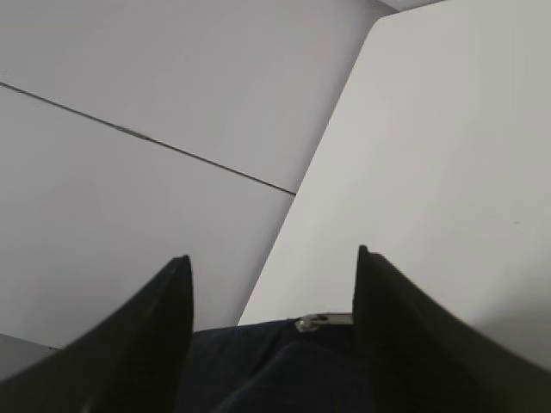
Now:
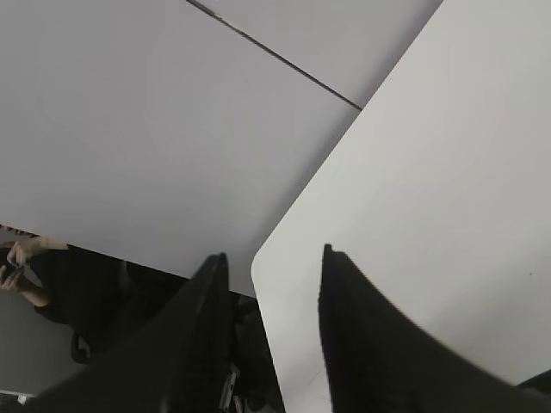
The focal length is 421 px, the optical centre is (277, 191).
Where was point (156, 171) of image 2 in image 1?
[116, 274]
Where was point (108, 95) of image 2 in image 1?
[65, 212]
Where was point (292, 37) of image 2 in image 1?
[213, 143]
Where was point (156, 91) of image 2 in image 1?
[104, 204]
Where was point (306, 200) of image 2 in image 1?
[257, 287]
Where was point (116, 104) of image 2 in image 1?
[73, 219]
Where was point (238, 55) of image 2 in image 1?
[169, 164]
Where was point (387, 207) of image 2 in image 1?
[298, 281]
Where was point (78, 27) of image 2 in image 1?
[34, 162]
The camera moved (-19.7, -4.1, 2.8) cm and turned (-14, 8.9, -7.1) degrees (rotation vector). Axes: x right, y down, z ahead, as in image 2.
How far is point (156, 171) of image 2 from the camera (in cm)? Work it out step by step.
Match in image 1: (116, 274)
Lens distortion: small
Corrected for the turn = (116, 274) rotated by (14, -8.9, 7.1) degrees = (35, 146)
Parallax in x = 35 - 156 = -121 px
Pixels from centre = 35 - 277 = -242 px
Depth = (focal length * move right - pixels from centre * move ahead) / parallax = (421 * (-19.7) - (-242) * 2.8) / (-121) = (-8293.7 - (-677.6)) / (-121) = -7616.1 / (-121) = 62.9 cm
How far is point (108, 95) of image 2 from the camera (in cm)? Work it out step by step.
Match in image 1: (65, 212)
Lens distortion: small
Corrected for the turn = (65, 212) rotated by (14, -8.9, 7.1) degrees = (-27, 70)
Parallax in x = -27 - 108 = -135 px
Pixels from centre = -27 - 277 = -304 px
Depth = (focal length * move right - pixels from centre * move ahead) / parallax = (421 * (-19.7) - (-304) * 2.8) / (-135) = (-8293.7 - (-851.2)) / (-135) = -7442.5 / (-135) = 55.1 cm
